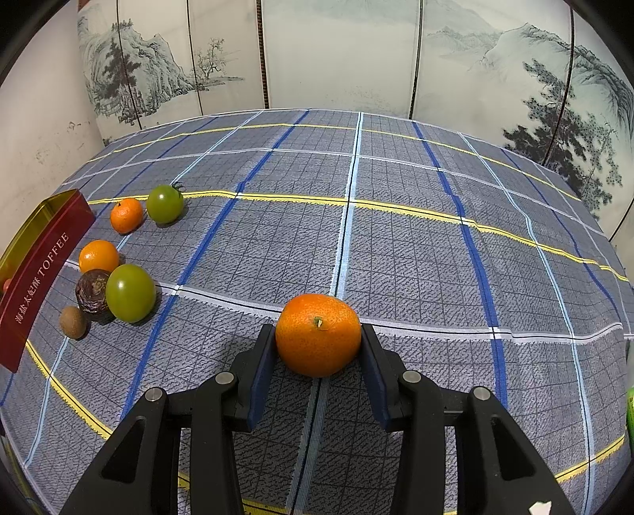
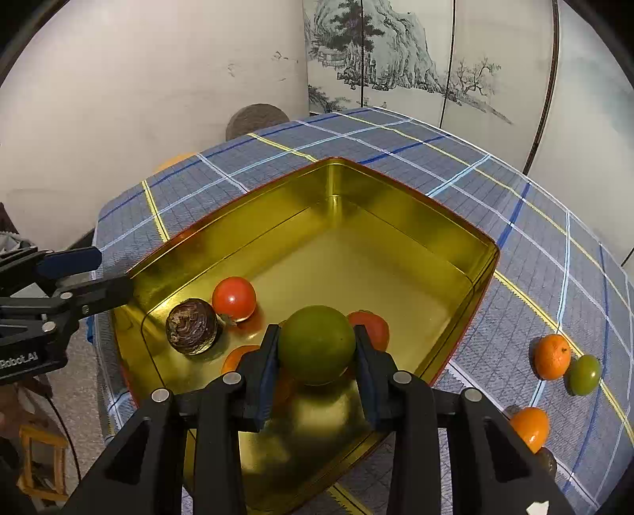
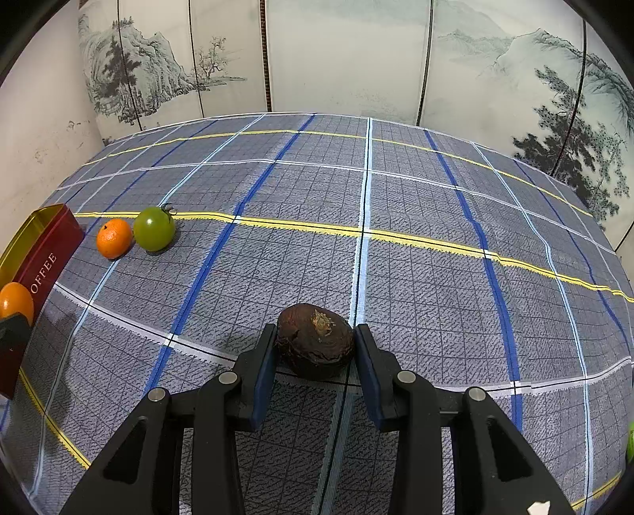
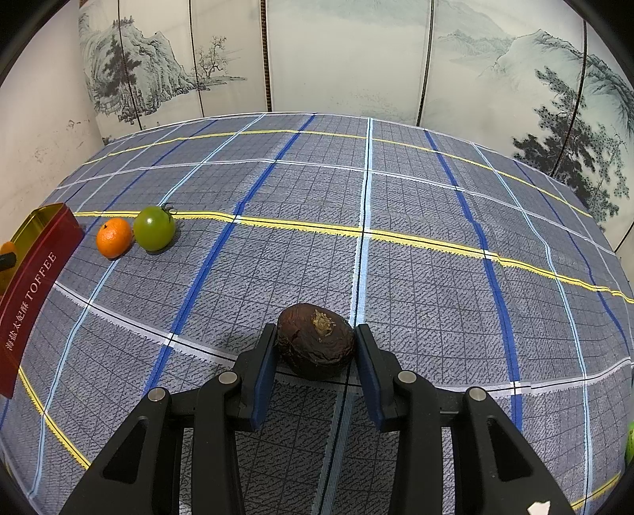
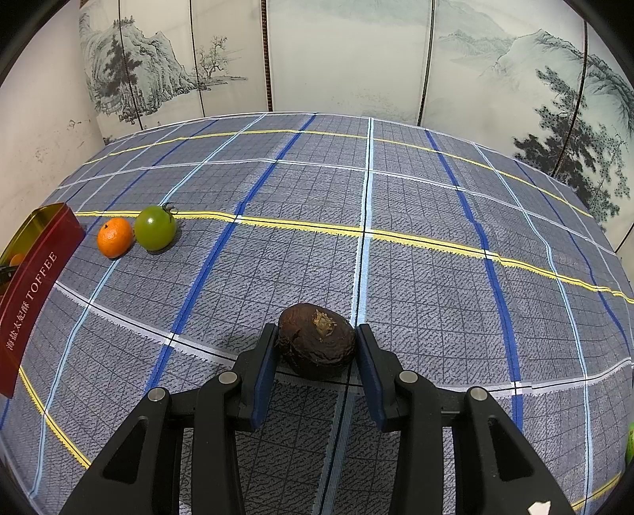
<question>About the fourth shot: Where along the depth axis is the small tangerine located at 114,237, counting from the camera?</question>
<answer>Close to 0.154 metres.</answer>
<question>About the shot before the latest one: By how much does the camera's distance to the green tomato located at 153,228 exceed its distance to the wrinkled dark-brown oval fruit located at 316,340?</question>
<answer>Around 0.053 metres deeper.</answer>
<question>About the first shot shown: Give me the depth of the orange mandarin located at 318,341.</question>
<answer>Depth: 0.097 metres.</answer>
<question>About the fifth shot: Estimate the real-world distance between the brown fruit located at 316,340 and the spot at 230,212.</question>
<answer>Around 0.144 metres, point to point.</answer>
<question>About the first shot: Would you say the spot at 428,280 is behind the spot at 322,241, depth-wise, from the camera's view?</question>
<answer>No</answer>
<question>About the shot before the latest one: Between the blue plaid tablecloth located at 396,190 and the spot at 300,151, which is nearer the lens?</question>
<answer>the blue plaid tablecloth located at 396,190</answer>
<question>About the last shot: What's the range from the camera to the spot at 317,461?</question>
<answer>About 0.086 metres.</answer>
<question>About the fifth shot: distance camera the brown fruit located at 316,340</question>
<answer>Maybe 0.101 metres.</answer>
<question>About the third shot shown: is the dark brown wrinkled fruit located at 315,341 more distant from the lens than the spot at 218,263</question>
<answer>No</answer>
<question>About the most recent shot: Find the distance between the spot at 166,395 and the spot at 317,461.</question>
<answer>~0.072 metres</answer>
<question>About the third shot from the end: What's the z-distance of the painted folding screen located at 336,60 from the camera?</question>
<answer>0.527 metres.</answer>
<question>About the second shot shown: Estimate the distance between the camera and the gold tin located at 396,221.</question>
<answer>Depth: 0.216 metres.</answer>
